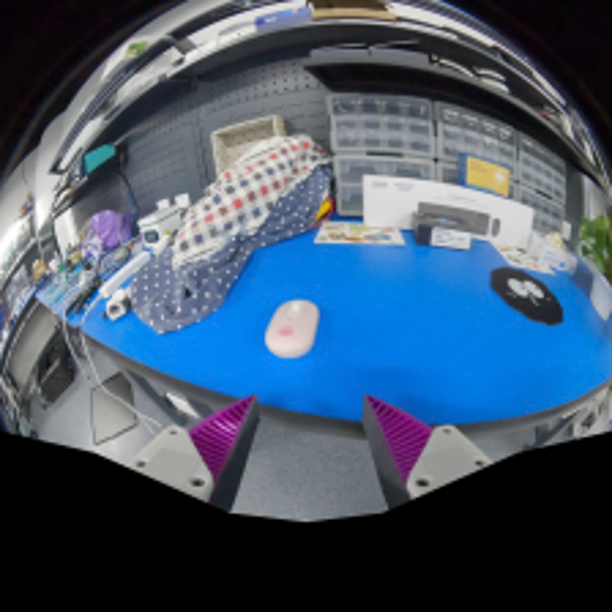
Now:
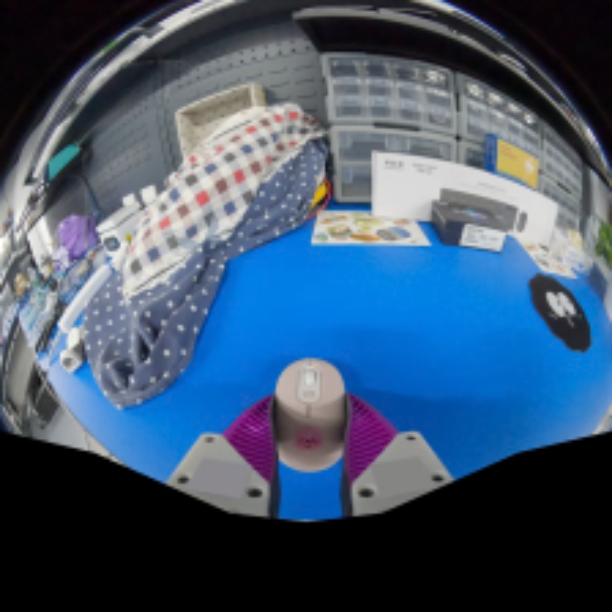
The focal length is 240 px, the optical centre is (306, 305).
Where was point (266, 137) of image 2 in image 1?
[284, 163]
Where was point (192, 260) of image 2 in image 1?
[227, 246]
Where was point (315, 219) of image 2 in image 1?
[320, 227]
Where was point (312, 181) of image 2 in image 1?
[318, 198]
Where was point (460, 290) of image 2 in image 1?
[420, 271]
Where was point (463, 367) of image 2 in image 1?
[410, 313]
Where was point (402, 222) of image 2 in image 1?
[387, 230]
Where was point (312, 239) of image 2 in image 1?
[315, 239]
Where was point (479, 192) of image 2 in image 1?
[452, 203]
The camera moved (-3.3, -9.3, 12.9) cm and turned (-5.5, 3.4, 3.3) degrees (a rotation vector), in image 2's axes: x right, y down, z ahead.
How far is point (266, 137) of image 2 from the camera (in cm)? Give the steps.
Same point in image 1: (284, 163)
Lens distortion: too large to triangulate
Estimated depth ≈ 35.4 cm
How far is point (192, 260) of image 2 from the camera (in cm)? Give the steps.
Same point in image 1: (227, 246)
Lens distortion: too large to triangulate
Estimated depth ≈ 32.7 cm
